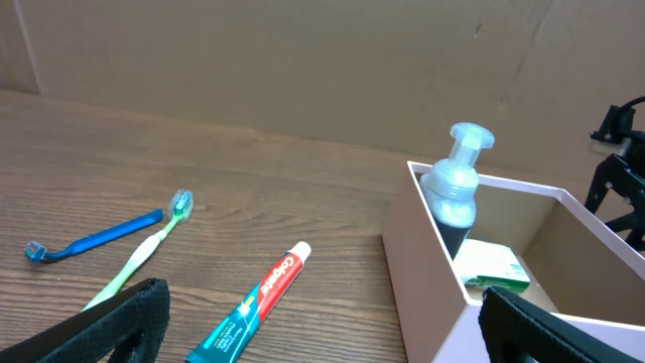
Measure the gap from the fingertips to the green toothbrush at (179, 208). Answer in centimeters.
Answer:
29.5 centimeters
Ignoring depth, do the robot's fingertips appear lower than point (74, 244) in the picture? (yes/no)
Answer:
yes
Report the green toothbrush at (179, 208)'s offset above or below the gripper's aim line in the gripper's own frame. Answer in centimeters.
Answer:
down: 10.5 centimeters
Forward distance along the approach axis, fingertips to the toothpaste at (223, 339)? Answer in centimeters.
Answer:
9.5 centimeters
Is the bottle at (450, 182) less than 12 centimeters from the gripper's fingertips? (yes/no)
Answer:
no
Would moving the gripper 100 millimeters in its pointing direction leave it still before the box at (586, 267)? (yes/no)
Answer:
yes
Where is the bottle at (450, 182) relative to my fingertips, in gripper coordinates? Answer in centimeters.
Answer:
right: 10.9 centimeters, then down: 5.0 centimeters, then forward: 18.0 centimeters
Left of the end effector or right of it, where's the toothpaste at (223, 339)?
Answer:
left
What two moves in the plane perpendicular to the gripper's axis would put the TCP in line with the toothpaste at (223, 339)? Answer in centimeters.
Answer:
left: 7.4 centimeters, then down: 13.9 centimeters
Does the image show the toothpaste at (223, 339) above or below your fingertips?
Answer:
below
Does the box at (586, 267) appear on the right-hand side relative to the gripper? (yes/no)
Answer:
yes
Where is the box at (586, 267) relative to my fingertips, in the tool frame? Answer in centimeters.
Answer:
right: 25.7 centimeters, then down: 14.2 centimeters, then forward: 17.8 centimeters
